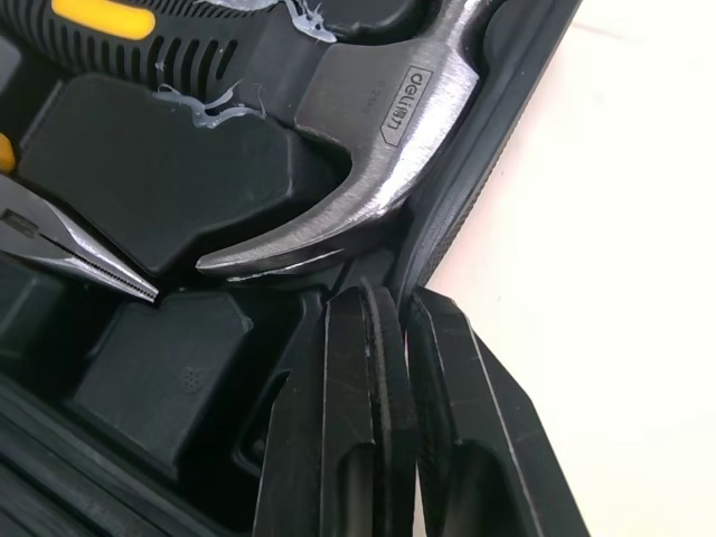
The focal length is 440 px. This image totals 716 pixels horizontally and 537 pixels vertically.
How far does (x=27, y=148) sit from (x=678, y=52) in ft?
0.655

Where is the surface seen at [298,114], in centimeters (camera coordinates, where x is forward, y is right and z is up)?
(10.6, -1.5, 3.7)

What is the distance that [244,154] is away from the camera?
10.4 centimetres

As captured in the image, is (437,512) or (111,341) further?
(111,341)

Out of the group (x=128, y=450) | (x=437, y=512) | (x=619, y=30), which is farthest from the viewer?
(x=619, y=30)

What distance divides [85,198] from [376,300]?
8.5 centimetres

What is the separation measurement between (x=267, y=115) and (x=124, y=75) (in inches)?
2.03

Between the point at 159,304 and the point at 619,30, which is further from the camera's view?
the point at 619,30

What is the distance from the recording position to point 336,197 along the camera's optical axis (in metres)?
0.098

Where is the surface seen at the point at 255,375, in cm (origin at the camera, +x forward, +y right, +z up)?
(10.1, -2.4, -2.4)

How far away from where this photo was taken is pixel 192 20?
12.0cm

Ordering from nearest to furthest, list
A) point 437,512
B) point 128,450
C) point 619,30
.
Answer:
point 437,512, point 128,450, point 619,30

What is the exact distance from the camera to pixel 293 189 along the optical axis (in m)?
0.099

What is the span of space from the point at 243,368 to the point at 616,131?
12.4cm

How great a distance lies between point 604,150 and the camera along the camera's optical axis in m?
0.128

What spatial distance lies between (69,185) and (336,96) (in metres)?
0.076

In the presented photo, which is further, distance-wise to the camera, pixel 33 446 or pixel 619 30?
pixel 619 30

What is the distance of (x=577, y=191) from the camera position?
12.4 cm

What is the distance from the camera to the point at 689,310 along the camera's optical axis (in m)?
0.111

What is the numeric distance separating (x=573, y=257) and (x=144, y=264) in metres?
0.110

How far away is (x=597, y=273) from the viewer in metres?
0.116

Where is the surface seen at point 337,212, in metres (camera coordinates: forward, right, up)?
(0.097, -0.005, 0.012)

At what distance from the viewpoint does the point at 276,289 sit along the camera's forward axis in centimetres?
10.7
